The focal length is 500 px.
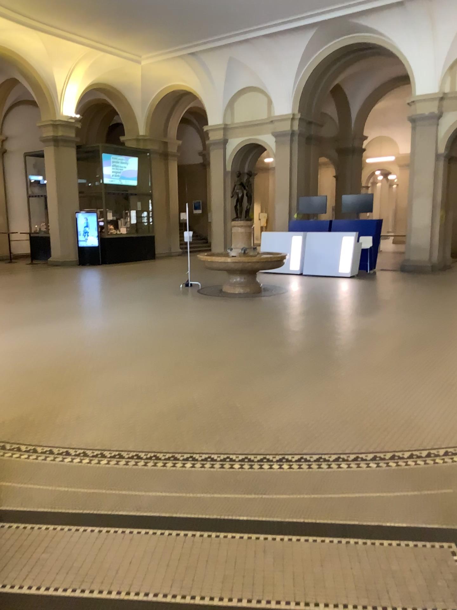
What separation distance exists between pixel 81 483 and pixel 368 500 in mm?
1684

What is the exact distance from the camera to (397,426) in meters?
3.74

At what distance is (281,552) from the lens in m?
2.36

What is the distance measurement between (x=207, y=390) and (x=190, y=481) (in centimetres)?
157

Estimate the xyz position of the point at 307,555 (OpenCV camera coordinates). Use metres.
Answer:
(0.37, 1.20, 2.34)

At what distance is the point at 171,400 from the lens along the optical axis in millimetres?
4352

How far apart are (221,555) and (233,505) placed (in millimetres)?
425

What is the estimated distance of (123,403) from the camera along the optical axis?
430 centimetres

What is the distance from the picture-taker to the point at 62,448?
3463mm

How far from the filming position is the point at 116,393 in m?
4.53

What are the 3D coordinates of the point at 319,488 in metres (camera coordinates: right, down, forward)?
(0.54, 1.11, 2.94)

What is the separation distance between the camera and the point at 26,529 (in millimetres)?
2553

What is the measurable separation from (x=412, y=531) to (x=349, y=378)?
2339 mm

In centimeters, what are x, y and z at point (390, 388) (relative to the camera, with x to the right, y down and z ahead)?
(147, 81, 453)

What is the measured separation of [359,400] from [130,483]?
7.01 ft

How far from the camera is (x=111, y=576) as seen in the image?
2.22 m

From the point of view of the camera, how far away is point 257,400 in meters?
4.32
